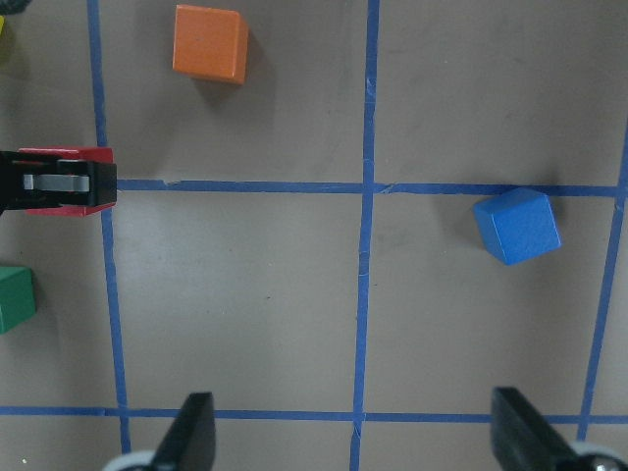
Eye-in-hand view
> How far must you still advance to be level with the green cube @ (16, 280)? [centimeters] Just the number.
26.2
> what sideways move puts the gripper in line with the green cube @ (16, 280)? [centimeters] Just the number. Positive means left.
+29.1
